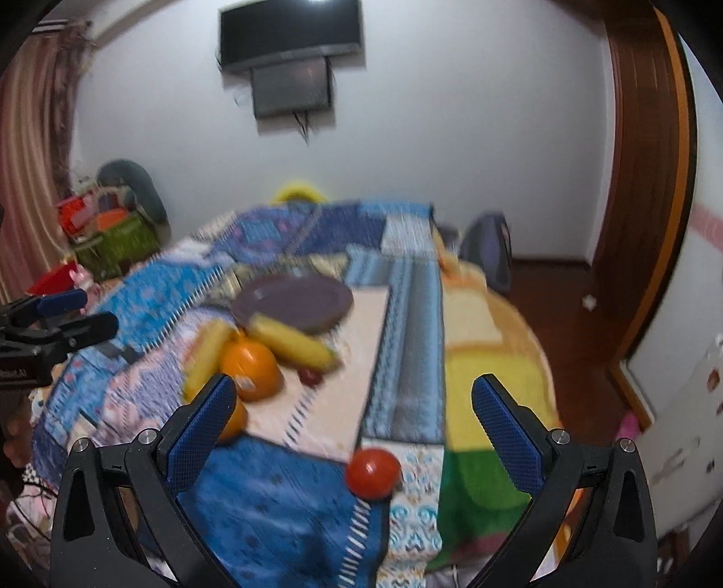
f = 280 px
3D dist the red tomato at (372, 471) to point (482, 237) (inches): 56.4
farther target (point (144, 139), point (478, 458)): point (144, 139)
